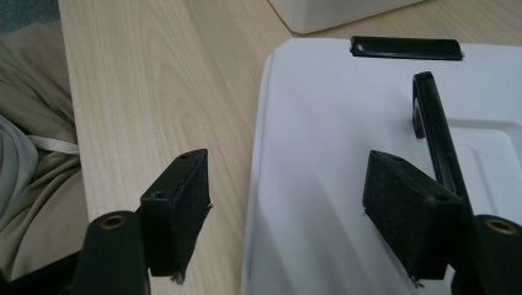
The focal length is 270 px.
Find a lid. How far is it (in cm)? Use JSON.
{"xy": [344, 123], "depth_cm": 14.7}
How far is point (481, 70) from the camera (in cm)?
16.1
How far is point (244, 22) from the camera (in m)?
0.225
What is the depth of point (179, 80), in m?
0.199
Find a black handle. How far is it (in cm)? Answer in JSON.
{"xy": [433, 134], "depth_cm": 9.6}
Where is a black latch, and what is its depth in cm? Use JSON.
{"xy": [406, 48], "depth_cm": 16.8}
